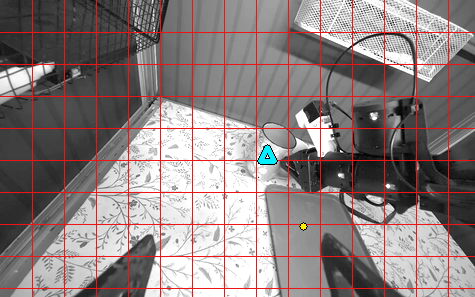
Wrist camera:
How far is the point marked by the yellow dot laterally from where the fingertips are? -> The horizontal offset in the image from the tool tip to the point marked by the yellow dot is 17.8 cm to the right.
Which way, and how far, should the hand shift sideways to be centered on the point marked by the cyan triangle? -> The TCP must translate sideways to align with the point marked by the cyan triangle, by 7.5 cm to the right.
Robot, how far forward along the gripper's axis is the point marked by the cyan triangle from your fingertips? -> In the gripper's forward direction, the gap from the tips to the point marked by the cyan triangle measures 28.5 cm.
